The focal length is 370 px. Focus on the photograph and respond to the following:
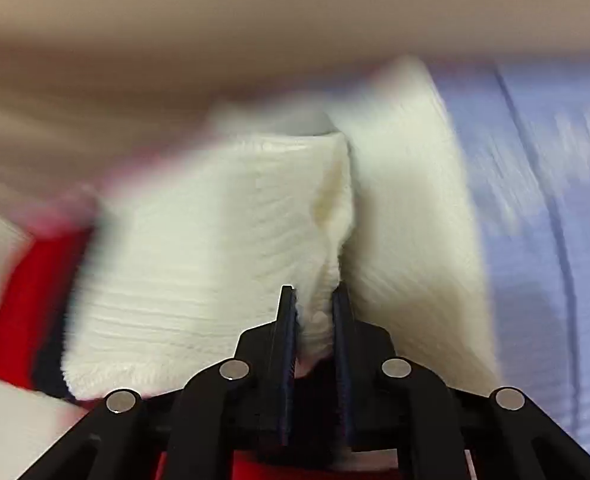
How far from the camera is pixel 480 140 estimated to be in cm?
16.2

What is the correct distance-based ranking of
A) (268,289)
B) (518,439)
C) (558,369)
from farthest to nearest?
(268,289), (558,369), (518,439)

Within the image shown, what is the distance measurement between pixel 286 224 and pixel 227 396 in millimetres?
93

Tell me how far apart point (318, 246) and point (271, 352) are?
0.201 feet

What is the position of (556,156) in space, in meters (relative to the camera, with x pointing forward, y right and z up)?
(0.139, 0.125, 0.037)

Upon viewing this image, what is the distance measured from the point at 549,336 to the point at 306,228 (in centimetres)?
10.7

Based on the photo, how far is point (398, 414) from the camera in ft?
0.23

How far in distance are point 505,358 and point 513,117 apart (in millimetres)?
122

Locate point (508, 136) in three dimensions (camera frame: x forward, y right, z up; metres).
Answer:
(0.156, 0.107, 0.050)

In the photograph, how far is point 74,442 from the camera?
56 mm

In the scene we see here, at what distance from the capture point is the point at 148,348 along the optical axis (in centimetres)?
15.9

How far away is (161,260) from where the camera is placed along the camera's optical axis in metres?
0.18

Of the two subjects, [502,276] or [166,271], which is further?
[166,271]

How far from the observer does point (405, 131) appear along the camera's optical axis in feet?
0.55

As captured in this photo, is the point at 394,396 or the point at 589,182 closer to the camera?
the point at 394,396

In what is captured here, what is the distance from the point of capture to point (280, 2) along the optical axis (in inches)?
6.76

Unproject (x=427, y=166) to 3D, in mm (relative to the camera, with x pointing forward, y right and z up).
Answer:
(154, 59, 32)

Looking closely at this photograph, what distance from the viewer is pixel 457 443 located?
0.06 meters

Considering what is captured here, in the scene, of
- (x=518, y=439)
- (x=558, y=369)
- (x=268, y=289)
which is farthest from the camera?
(x=268, y=289)

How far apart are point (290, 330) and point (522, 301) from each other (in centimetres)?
9.2

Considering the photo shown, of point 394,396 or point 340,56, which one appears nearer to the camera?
point 394,396

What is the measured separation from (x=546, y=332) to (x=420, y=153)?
96 millimetres

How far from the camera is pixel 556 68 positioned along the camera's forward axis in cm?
15.6
